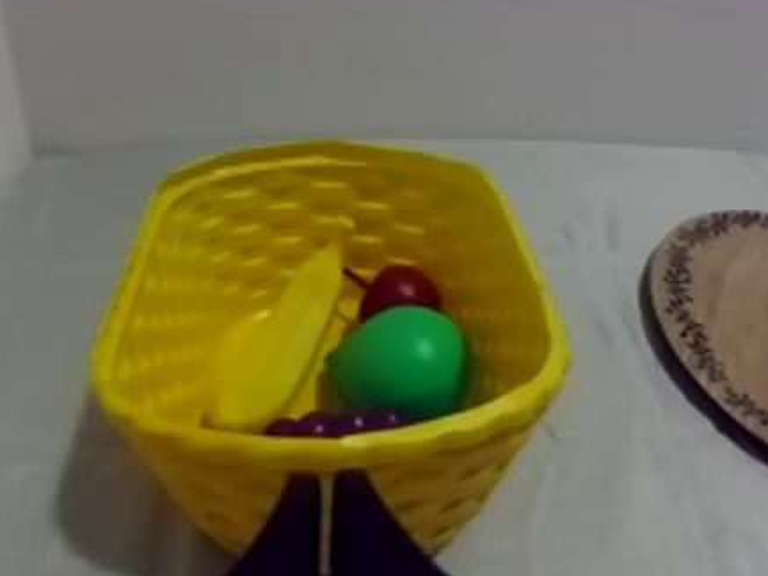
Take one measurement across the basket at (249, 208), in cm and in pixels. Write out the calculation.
Real size ≈ 19.4 cm
Opposite edges: (95, 347), (566, 347)
Size in pixels = 566 − 95 = 471 px
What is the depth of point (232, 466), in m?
0.23
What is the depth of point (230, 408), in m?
0.37
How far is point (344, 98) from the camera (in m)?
0.66
